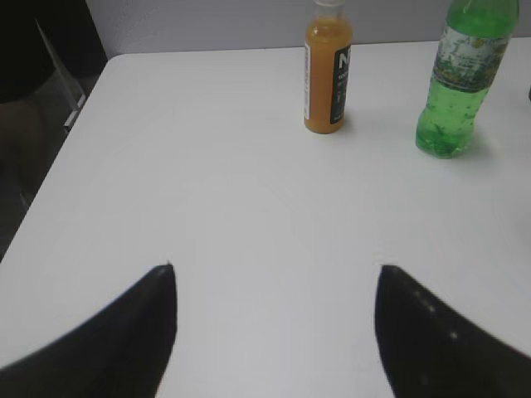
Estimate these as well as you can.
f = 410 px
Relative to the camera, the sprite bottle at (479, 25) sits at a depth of 0.344 m.
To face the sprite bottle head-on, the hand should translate 0.174 m right and 0.080 m up.
